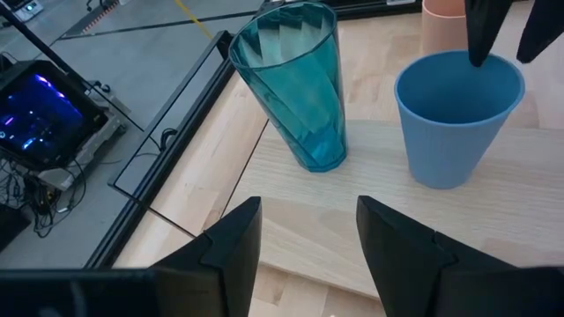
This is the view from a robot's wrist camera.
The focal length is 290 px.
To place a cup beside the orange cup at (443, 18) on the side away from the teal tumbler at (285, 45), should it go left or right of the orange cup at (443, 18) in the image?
Right

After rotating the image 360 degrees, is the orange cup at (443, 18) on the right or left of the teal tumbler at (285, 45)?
Right

